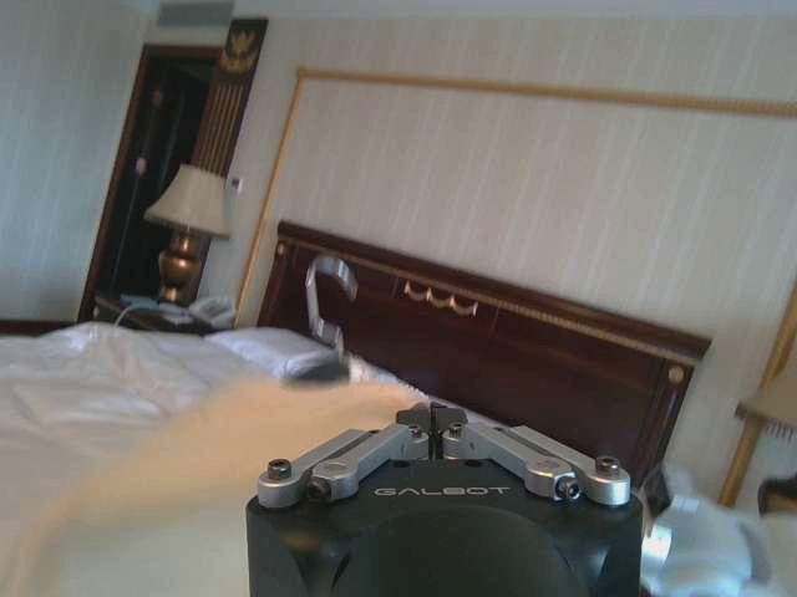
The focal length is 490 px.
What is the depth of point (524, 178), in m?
1.990
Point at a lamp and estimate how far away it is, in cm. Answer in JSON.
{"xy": [189, 208], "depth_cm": 251.6}
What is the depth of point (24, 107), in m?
2.964
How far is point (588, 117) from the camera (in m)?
1.887
